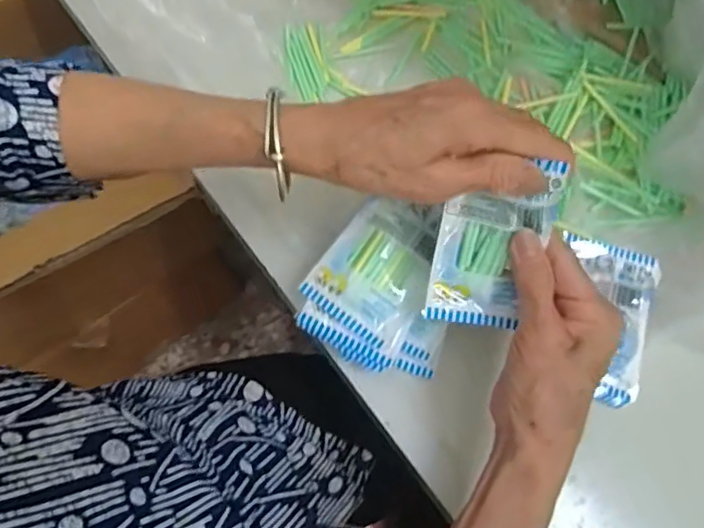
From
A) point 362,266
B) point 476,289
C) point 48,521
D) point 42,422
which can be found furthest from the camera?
point 362,266

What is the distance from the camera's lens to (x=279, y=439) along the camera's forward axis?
450 mm

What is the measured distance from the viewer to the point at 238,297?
42.47 inches

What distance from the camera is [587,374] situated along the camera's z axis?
28.3 centimetres

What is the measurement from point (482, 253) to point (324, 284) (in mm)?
104

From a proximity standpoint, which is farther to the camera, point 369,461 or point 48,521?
point 369,461

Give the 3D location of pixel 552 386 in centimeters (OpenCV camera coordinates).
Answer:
(10.0, 6.1, 28.0)

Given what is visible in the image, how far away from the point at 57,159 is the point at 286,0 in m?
0.260

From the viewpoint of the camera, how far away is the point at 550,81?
1.481 feet

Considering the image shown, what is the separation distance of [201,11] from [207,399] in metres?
0.297

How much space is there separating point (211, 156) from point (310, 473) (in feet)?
0.861

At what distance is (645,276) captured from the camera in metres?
0.395

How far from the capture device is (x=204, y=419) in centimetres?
42.3

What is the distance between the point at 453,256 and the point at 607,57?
260 mm

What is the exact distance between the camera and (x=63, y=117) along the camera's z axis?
0.293 metres

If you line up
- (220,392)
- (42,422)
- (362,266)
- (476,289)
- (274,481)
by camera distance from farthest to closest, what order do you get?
1. (220,392)
2. (274,481)
3. (362,266)
4. (476,289)
5. (42,422)

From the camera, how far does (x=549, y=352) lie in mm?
282

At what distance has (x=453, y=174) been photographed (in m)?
0.279

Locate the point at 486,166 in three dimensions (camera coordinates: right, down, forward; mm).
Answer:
(68, -49, 283)

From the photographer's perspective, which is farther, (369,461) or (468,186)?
(369,461)

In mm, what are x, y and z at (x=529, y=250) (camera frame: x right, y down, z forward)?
(97, -7, 302)

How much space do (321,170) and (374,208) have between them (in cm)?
10.3

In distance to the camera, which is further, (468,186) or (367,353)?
(367,353)
